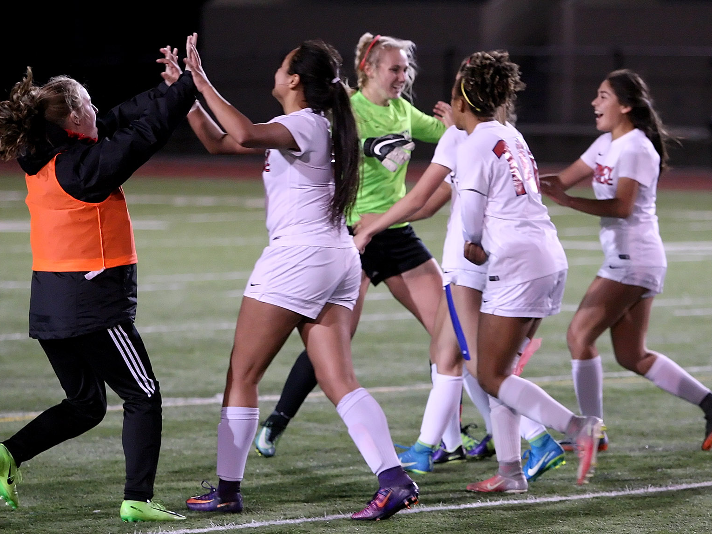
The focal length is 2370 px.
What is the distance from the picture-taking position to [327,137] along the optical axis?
9774 millimetres

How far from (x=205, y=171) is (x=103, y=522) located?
4997 cm

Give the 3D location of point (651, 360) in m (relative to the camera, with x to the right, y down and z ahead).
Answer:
(1.58, 0.50, 12.66)

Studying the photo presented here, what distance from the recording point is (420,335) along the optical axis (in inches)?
758

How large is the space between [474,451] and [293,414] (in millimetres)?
976

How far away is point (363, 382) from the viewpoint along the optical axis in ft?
51.5

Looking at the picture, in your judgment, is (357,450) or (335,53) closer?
(335,53)

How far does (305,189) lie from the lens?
31.9 feet

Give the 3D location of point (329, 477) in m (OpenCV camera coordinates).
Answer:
(-0.13, 1.01, 11.41)

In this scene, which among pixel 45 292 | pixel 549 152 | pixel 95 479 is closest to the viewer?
pixel 45 292

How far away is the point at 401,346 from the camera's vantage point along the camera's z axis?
1833 cm

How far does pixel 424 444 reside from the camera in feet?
37.8

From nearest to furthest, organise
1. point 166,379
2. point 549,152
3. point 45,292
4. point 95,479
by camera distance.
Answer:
point 45,292
point 95,479
point 166,379
point 549,152

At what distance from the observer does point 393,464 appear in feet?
31.9

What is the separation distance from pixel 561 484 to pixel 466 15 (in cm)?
5801

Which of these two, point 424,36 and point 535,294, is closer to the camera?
point 535,294

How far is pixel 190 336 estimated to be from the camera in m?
18.9

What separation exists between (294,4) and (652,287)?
59305mm

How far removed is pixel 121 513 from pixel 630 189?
3.60 metres

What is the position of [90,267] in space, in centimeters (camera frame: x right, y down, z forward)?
(-105, 0, 936)

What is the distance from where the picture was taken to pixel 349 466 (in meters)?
11.8

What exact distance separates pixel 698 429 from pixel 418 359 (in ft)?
13.6
